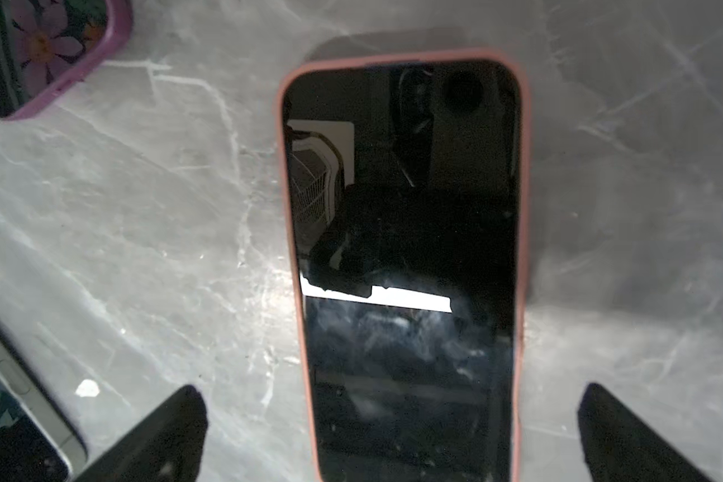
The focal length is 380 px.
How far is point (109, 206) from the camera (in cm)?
14.8
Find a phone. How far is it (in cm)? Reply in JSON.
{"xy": [408, 214], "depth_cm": 11.3}
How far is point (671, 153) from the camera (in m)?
0.110
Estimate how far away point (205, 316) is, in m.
0.150
